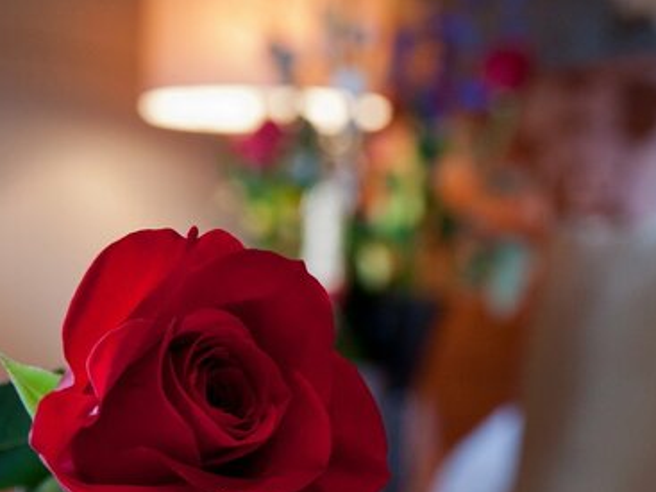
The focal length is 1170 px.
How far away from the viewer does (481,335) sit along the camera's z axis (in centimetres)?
222

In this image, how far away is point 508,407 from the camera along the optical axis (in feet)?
6.47

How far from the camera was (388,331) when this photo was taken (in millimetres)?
2089

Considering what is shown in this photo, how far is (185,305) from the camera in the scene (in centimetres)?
29

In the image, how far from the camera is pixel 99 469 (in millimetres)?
273

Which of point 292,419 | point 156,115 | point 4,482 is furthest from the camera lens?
point 156,115

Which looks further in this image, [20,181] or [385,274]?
[385,274]

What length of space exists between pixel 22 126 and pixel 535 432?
27.0 inches

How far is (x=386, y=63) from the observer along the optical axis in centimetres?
212

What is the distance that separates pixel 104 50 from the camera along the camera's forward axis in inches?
62.2

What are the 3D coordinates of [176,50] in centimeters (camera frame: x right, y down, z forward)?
(-23, -29, 179)

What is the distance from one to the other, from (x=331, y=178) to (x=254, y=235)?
0.21m

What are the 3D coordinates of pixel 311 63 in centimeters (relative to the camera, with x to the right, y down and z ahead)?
(-3, -31, 197)

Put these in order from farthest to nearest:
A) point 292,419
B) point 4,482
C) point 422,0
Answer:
point 422,0, point 4,482, point 292,419

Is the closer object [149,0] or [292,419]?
[292,419]

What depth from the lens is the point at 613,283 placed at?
4.47ft

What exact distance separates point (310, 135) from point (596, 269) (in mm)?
698

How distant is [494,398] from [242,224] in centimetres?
63

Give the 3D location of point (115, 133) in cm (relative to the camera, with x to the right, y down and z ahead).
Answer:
(-22, -12, 122)

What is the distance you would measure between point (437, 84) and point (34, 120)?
3.73ft

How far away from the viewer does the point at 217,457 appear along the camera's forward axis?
0.29 metres

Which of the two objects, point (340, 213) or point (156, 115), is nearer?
point (156, 115)

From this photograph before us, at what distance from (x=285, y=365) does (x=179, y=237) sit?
0.05 metres
